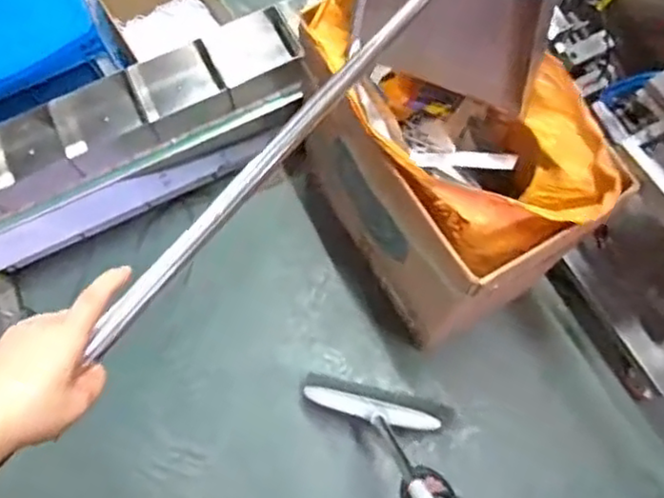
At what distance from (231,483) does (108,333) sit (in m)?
0.89

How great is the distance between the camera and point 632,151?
864 mm

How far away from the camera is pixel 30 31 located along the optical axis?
1129 millimetres

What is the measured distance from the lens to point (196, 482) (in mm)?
1316

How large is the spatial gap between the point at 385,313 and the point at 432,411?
0.687 feet

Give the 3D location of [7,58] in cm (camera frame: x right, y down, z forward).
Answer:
(-59.4, -34.8, 110.6)

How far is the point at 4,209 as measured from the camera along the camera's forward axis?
1.15 meters

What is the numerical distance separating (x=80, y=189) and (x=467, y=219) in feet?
2.37

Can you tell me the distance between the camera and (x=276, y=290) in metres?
1.44

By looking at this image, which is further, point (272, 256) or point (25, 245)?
point (272, 256)

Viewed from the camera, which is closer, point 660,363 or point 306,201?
point 660,363

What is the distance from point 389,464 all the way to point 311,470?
147 mm

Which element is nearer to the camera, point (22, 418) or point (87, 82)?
point (22, 418)

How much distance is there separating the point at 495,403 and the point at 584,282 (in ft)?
0.98

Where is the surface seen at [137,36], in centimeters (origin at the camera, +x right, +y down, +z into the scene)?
(-50.9, -55.6, 159.8)

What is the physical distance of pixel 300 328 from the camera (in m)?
1.40

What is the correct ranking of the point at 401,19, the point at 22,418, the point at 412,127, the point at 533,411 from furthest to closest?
the point at 533,411, the point at 412,127, the point at 401,19, the point at 22,418

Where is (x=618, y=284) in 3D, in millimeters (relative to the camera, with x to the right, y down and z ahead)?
(571, 61, 1372)

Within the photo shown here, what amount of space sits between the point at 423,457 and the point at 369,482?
0.401ft

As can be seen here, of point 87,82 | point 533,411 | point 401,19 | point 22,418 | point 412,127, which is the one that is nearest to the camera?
point 22,418

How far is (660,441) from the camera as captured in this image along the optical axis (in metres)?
1.31

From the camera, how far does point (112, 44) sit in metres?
1.50

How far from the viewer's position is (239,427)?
1.34 metres
